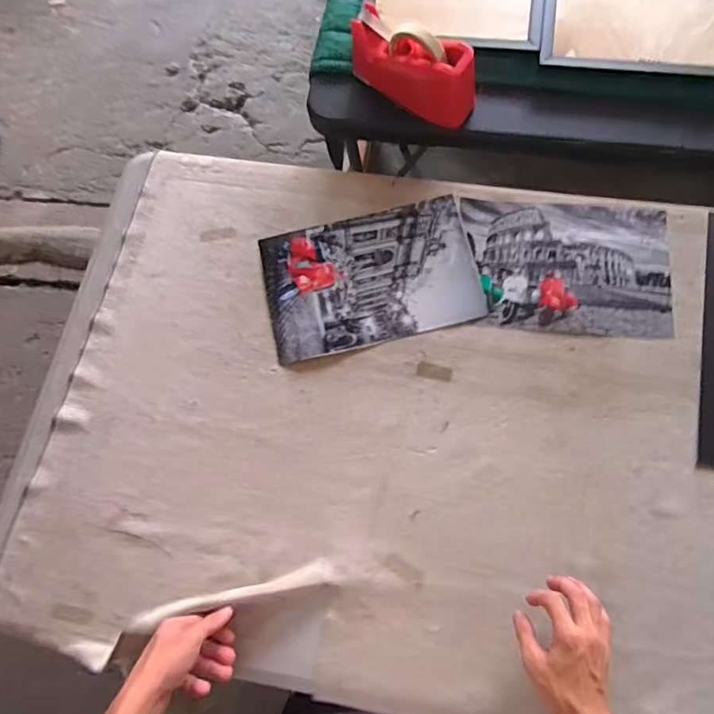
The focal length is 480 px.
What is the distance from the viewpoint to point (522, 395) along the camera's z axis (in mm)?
626

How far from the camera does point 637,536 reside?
0.563m

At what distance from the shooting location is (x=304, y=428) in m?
0.666

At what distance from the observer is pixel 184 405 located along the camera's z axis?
27.14 inches

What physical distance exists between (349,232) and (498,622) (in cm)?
55.8

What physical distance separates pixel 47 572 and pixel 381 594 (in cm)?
41.9

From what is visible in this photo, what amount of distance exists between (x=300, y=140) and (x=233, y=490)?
149.0 centimetres

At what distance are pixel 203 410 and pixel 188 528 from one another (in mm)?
152

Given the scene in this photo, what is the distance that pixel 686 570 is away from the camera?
548 millimetres

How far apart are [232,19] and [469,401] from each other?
6.618 feet

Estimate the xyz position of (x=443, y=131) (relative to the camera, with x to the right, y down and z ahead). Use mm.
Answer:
(151, -386, 795)

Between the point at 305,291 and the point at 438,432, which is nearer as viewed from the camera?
the point at 438,432

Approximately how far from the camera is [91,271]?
30.06 inches

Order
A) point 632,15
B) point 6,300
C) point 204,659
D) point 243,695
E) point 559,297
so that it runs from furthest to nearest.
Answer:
point 6,300
point 243,695
point 632,15
point 559,297
point 204,659

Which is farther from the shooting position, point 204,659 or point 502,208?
point 502,208

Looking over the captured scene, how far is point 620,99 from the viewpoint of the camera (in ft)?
2.415

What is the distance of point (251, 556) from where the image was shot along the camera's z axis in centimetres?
62.5

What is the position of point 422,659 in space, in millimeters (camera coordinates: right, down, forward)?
(79, 353, 563)

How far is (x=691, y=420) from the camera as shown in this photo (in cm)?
58.7

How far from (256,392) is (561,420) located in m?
0.416

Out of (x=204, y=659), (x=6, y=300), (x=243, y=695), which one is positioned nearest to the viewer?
(x=204, y=659)

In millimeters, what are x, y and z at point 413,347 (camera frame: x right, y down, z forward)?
(83, -14, 668)

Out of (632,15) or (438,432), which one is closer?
(438,432)
